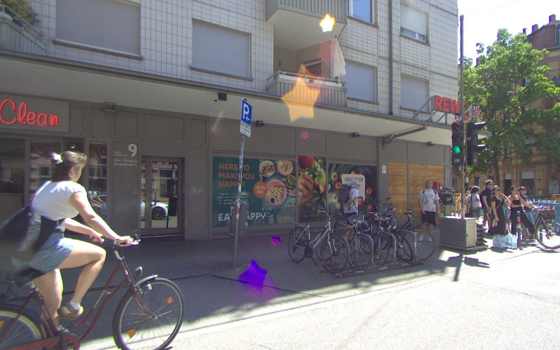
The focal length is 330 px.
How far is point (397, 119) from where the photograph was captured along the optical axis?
34.0 ft

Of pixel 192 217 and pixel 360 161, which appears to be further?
pixel 360 161

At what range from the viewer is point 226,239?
9.12 metres

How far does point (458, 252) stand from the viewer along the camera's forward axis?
773 centimetres

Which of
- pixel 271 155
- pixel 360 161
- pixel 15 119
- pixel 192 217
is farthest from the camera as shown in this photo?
pixel 360 161

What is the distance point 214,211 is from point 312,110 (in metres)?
3.92

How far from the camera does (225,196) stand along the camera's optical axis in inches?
376

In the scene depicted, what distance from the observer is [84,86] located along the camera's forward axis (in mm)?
7225

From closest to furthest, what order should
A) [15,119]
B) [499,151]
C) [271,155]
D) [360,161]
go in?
[15,119] → [271,155] → [360,161] → [499,151]

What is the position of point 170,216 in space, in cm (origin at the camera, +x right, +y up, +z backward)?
(-420, -154, -1259)

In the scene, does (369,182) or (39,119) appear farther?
(369,182)

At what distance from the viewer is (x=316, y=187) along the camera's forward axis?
36.5 ft

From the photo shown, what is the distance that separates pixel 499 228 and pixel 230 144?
26.1 feet

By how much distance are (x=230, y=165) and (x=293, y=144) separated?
7.47 feet

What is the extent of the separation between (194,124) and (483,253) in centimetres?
814

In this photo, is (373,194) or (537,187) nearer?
(373,194)

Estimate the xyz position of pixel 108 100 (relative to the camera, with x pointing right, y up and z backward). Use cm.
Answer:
(-415, 173, -809)

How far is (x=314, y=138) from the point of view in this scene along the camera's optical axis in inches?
439

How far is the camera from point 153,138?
8.67 meters

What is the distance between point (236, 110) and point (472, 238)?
7141 mm

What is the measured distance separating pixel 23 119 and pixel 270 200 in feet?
20.7

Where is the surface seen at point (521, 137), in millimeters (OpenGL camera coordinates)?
(22601, 3356, -30027)

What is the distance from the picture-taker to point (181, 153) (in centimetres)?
899
